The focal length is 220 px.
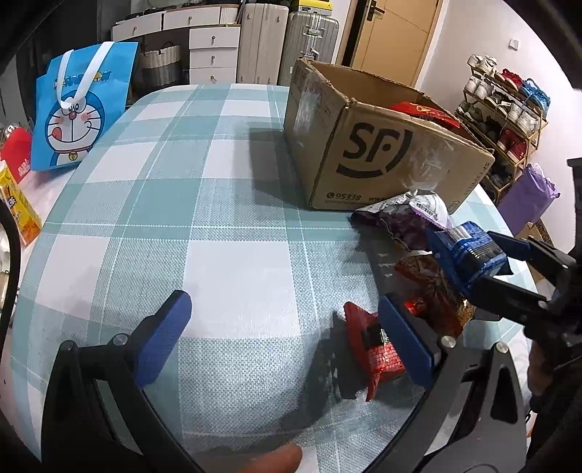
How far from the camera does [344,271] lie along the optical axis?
0.568 feet

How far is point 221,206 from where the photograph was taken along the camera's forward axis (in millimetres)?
195

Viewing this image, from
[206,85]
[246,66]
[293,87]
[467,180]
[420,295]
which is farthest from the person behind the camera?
[246,66]

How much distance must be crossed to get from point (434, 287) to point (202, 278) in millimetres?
174

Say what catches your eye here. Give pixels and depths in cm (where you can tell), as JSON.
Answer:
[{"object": "small red pack", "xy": [374, 349], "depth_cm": 11.1}, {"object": "shoe rack", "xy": [505, 108]}, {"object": "blue pack", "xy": [469, 254], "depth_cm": 11.0}, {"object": "brown SF cardboard box", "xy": [385, 160], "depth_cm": 16.4}, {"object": "purple bag", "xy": [527, 196]}, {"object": "blue Doraemon bag", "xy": [80, 108]}]

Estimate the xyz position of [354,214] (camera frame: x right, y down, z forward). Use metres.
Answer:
(0.069, -0.014, 0.214)

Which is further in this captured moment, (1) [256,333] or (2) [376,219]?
(2) [376,219]

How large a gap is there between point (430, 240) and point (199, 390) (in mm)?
189

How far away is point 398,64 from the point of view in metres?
1.585

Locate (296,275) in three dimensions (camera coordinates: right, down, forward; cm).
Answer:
(0.9, 3.5, 16.5)

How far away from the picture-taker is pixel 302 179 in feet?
0.722

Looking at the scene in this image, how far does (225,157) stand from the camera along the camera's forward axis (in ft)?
0.799

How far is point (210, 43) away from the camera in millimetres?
1093

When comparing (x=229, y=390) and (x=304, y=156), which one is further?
(x=304, y=156)

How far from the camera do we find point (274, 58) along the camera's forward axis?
123.8cm

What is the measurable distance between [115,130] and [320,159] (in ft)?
1.121

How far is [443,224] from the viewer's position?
144mm

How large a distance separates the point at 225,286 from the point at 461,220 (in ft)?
1.049
